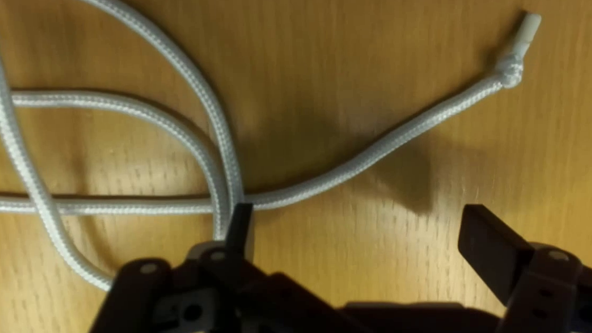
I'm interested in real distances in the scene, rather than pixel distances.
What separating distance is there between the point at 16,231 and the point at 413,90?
0.595 feet

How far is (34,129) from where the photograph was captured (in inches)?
6.06

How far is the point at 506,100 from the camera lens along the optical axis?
6.88 inches

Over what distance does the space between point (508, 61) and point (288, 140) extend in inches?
3.88

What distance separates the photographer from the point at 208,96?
0.156 metres

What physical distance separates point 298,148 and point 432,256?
0.086 metres

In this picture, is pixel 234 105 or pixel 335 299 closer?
pixel 234 105

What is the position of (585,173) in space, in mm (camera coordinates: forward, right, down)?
(190, 138, 3)

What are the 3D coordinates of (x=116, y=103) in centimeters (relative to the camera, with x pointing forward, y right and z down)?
(15.3, -7.2, -2.5)

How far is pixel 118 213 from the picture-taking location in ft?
0.539

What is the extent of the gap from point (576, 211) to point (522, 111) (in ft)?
0.203

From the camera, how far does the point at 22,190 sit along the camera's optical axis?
160 mm

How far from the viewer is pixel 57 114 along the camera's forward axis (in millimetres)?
154

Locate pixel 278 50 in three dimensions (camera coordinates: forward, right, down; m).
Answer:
(0.158, -0.007, -0.047)

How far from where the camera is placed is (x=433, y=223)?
18.7 cm

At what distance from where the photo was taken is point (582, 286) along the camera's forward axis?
0.112m

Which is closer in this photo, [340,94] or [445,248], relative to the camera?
[340,94]

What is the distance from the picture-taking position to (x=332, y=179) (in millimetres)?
171

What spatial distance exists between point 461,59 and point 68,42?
160 mm

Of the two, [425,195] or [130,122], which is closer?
[130,122]

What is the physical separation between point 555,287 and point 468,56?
0.347 feet
